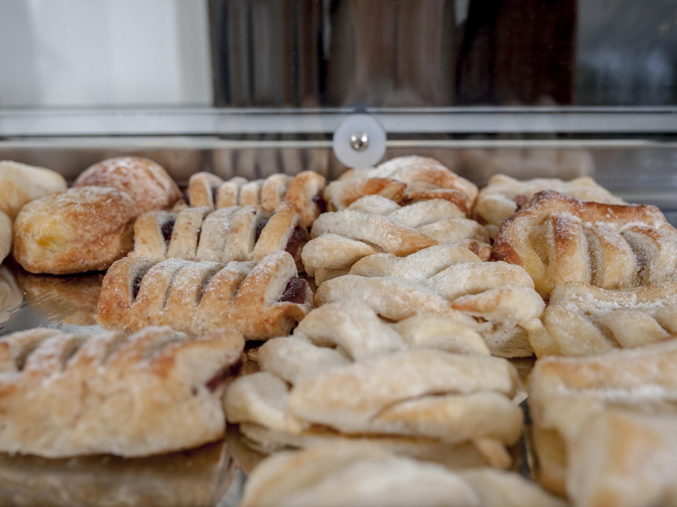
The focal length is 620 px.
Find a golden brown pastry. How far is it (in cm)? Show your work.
Position in the image: (206, 294)
Opposite edges: (102, 294), (311, 297)
Size in the image = √((311 − 102)² + (297 − 294)²) = 209 px
Physical size ≈ 10.6 cm
Depth = focal length × physical size ÷ size in the image = 620 × 10.6 ÷ 209 = 31.4 cm
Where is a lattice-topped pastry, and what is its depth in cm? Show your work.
Position in the image: (382, 388)
Opposite edges: (240, 378), (512, 396)
Size in the image = √((512 − 240)² + (396 − 378)²) = 273 px
Physical size ≈ 10.9 cm
Depth = focal length × physical size ÷ size in the image = 620 × 10.9 ÷ 273 = 24.8 cm
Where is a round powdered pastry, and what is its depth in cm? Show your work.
Position in the image: (74, 231)
Opposite edges: (13, 246), (135, 215)
Size in the image = √((135 − 13)² + (246 − 215)²) = 126 px
Physical size ≈ 7.9 cm
Depth = focal length × physical size ÷ size in the image = 620 × 7.9 ÷ 126 = 38.9 cm
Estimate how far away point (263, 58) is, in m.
0.472
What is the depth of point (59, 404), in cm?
24.8
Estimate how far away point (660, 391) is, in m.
0.239
